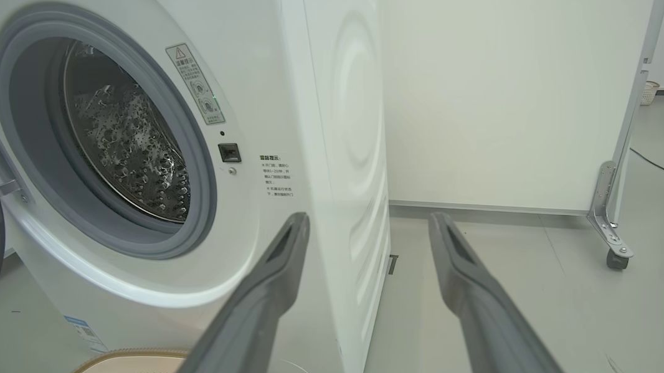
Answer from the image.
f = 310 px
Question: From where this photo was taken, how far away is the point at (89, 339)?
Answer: The depth is 58.8 centimetres.

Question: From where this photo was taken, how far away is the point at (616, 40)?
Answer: The depth is 60.6 centimetres.

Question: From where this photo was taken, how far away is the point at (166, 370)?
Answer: The depth is 47.7 centimetres.

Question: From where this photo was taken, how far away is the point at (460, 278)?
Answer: The depth is 7.9 centimetres.

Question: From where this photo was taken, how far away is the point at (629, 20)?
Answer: The depth is 58.5 centimetres.

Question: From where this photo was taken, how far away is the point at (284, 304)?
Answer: The depth is 8.2 centimetres.

